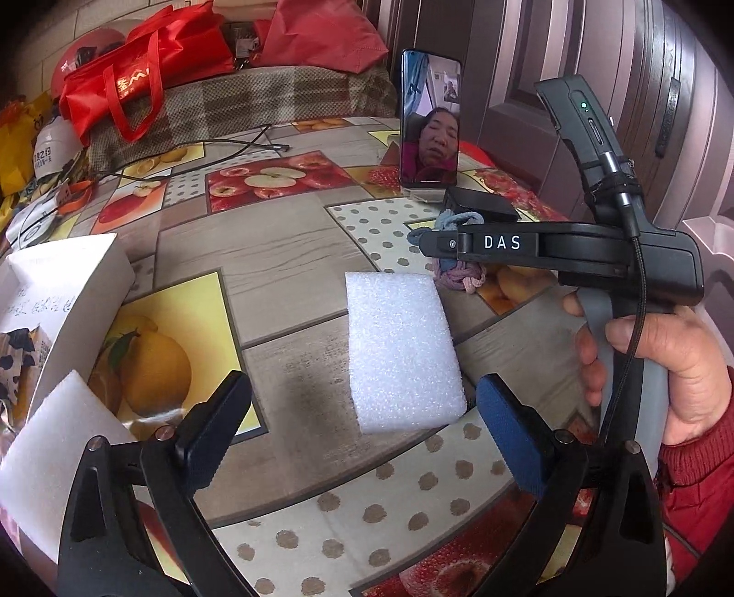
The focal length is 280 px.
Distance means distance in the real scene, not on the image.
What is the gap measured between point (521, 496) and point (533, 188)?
2.153 feet

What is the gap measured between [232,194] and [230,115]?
14.61 inches

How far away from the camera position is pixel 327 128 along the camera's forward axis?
0.416 metres

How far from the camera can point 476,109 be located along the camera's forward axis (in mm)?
589

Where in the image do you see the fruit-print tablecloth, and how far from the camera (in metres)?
(285, 271), 0.187 metres

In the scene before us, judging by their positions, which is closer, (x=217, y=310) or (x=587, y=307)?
(x=587, y=307)

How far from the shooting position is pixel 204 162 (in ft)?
1.068

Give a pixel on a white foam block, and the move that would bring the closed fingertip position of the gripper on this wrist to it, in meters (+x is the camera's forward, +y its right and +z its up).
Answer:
(402, 349), offset (0.000, 0.018, 0.012)

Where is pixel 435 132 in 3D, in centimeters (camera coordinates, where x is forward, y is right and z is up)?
(25.7, 7.7, 17.9)

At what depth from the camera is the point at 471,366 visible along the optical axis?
15.1 centimetres

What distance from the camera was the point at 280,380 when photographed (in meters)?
0.134

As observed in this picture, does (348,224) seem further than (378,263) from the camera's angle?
Yes

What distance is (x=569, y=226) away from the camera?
80 mm

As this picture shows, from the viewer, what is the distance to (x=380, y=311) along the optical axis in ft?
0.479

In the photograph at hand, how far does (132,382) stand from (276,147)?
1.177ft

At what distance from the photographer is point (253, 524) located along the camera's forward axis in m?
0.084

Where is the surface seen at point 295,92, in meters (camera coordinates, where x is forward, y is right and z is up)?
(0.467, -0.144, 0.440)

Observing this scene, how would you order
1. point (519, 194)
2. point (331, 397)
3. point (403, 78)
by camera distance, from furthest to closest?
point (519, 194), point (403, 78), point (331, 397)

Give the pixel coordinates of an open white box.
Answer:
(69, 294)

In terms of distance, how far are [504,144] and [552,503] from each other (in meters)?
0.753
